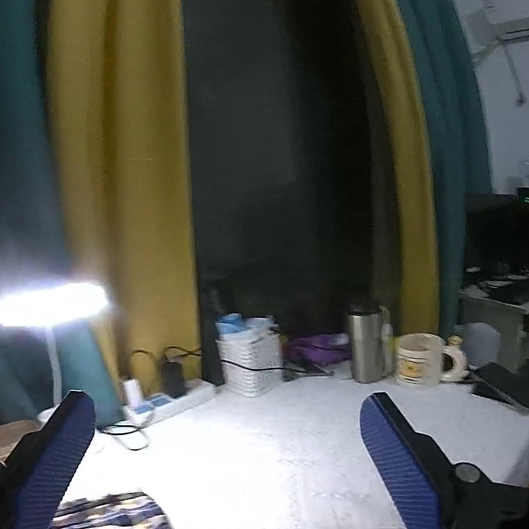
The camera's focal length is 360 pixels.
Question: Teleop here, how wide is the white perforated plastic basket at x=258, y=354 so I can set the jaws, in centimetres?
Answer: 12.4 centimetres.

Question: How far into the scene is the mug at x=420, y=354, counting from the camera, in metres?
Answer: 0.581 metres.

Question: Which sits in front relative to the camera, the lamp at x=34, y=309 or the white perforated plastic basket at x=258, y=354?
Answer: The lamp.

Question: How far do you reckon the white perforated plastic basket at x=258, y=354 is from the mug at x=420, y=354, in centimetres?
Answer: 31.4 centimetres.

